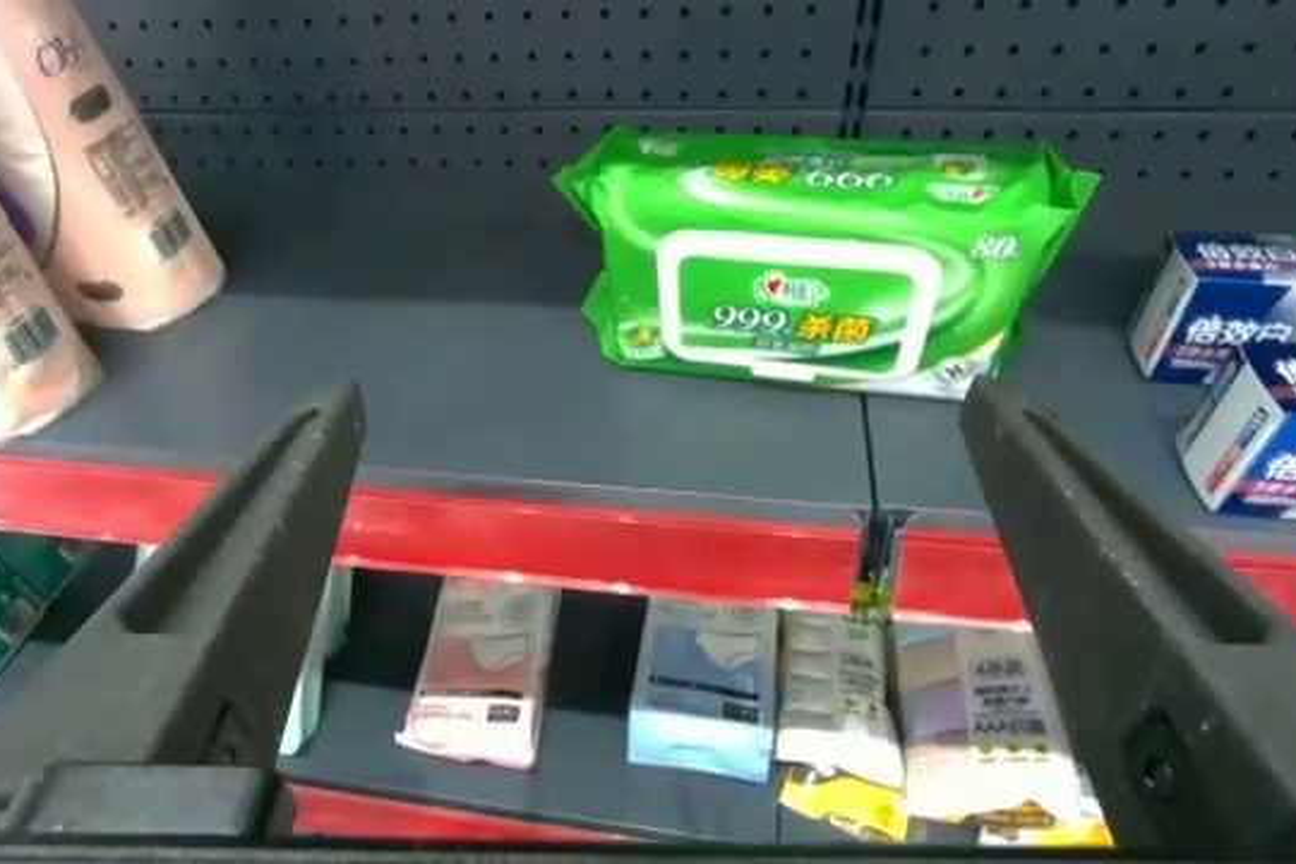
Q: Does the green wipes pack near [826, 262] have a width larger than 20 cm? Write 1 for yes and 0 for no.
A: 0
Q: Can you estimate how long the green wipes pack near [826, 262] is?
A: 17.7 cm
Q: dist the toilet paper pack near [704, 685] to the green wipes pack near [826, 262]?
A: 44.7 cm
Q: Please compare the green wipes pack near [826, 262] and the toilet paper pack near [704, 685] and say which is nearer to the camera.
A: the green wipes pack
